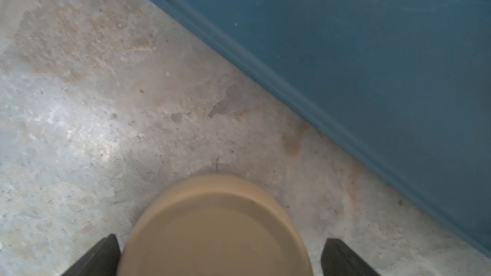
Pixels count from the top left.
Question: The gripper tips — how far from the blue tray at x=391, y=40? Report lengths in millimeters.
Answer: 120 mm away.

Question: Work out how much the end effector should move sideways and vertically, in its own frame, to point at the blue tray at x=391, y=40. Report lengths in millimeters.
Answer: It's 82 mm to the right and 72 mm up.

